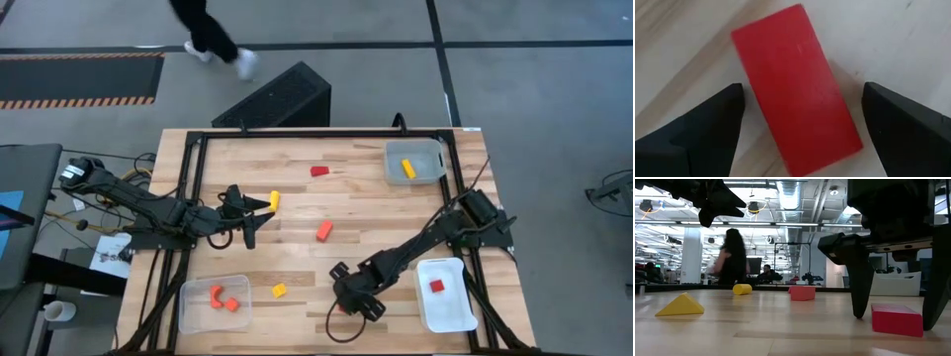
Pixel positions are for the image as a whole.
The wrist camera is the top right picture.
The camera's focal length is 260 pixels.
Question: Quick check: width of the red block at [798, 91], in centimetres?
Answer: 2.4 centimetres

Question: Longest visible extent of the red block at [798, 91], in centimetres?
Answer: 4.9 centimetres

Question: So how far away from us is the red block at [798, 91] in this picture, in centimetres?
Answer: 7.9 centimetres

